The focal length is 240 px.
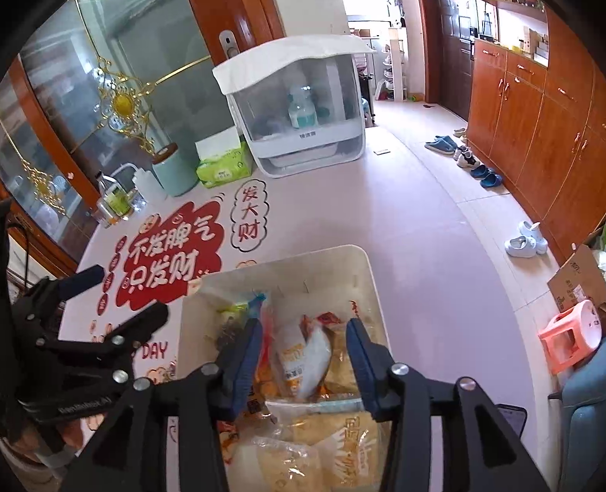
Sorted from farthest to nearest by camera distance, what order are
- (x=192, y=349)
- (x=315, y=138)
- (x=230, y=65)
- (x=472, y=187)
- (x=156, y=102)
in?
(x=472, y=187) > (x=156, y=102) > (x=315, y=138) > (x=230, y=65) > (x=192, y=349)

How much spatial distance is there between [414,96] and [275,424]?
3.395 metres

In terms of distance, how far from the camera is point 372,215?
41.2 centimetres

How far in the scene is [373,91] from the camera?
2457 mm

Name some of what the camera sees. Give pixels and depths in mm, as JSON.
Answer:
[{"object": "white-and-orange packet", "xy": [303, 360], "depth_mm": 265}]

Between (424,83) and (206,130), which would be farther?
(424,83)

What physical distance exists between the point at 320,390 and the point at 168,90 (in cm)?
75.4

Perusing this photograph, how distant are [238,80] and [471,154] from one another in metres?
1.926

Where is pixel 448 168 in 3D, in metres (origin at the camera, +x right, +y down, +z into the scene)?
(1.125, -0.624, 1.516)

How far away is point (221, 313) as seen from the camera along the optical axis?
13.39 inches

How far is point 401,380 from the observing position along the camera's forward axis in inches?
2.62

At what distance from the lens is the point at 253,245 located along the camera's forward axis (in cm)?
43.0

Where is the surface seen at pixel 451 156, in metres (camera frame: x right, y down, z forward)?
(1.230, -0.771, 1.597)

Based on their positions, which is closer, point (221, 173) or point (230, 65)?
point (230, 65)

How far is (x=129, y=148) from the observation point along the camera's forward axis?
56.1 centimetres

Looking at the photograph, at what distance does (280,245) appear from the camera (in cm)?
41.6

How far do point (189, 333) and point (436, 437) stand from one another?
349mm

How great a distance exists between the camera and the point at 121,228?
61.7 centimetres
